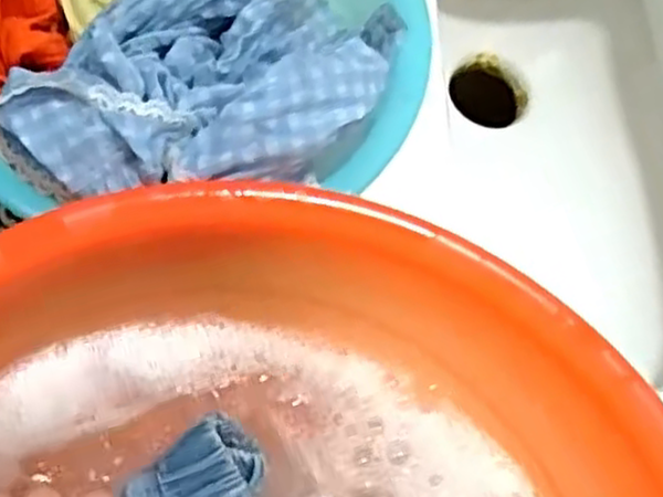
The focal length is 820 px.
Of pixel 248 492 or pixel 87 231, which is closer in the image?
pixel 87 231

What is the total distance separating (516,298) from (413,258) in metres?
0.054

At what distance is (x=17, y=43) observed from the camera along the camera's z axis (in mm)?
490

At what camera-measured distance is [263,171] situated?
0.432 m

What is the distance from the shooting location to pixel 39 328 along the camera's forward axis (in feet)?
1.399

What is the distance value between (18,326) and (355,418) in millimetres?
209

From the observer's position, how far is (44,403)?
457mm

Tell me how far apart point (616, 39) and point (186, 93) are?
0.557m

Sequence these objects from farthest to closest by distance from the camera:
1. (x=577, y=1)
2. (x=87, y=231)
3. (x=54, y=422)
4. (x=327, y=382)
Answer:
1. (x=577, y=1)
2. (x=327, y=382)
3. (x=54, y=422)
4. (x=87, y=231)

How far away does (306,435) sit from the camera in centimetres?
48.6

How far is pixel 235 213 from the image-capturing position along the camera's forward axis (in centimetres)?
42.1

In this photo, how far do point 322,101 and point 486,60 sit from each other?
1.624 ft

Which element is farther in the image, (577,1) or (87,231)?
(577,1)

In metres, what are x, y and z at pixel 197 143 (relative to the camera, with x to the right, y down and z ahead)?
(-0.072, -0.056, 0.428)

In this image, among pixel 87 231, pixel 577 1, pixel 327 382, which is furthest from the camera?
pixel 577 1

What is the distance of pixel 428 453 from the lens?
49.6cm

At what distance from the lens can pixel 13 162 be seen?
448mm

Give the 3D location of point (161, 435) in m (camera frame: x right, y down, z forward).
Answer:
(-0.102, 0.112, 0.481)

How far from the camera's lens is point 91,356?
47.0cm

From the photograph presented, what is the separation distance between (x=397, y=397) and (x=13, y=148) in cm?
27.2

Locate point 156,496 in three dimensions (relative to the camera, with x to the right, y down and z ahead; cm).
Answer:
(-9.9, 14.0, 45.1)

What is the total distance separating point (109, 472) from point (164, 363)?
71 millimetres
